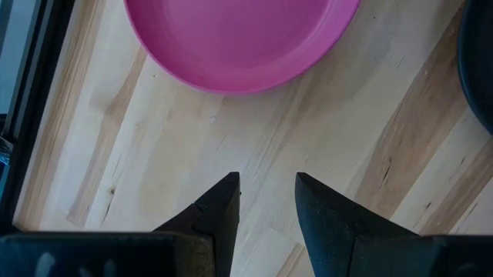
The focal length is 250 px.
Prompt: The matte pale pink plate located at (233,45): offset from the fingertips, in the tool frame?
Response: Left: 2.3 centimetres / up: 5.9 centimetres / forward: 13.6 centimetres

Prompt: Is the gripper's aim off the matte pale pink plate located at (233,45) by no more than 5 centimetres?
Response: No

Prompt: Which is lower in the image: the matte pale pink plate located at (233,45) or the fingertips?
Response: The fingertips

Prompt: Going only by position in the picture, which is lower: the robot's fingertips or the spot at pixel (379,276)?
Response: The spot at pixel (379,276)

